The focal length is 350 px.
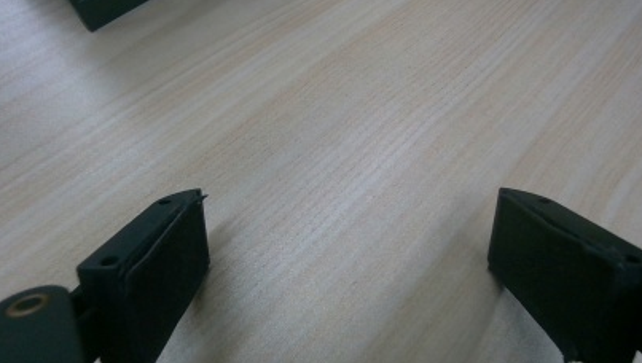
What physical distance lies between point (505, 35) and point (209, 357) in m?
0.170

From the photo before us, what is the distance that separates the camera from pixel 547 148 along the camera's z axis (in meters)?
0.124

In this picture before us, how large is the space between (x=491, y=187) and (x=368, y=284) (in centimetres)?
5.4

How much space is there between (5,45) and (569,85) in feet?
0.769

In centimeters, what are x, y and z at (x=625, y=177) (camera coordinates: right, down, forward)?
(10.6, -0.1, 11.9)

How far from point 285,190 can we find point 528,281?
0.236 feet

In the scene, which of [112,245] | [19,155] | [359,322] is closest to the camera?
[112,245]

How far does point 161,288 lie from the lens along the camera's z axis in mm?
65

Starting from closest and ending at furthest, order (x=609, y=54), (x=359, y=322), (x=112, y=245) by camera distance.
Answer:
(x=112, y=245) < (x=359, y=322) < (x=609, y=54)

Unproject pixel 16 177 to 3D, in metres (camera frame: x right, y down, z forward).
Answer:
(-0.102, -0.001, 0.115)

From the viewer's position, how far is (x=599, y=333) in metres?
0.060

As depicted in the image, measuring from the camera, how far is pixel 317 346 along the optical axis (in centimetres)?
9.3

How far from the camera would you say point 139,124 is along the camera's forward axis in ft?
0.415

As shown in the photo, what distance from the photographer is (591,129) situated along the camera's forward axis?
0.129 m

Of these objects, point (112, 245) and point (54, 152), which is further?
point (54, 152)

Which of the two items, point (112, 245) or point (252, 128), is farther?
point (252, 128)

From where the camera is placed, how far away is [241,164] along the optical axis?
11.9cm

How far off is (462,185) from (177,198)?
0.089 metres

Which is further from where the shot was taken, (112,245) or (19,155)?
(19,155)

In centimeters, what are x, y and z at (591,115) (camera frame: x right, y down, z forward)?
(10.4, -2.6, 13.2)

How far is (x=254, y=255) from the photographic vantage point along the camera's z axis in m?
0.104

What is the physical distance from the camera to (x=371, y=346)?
0.093 metres
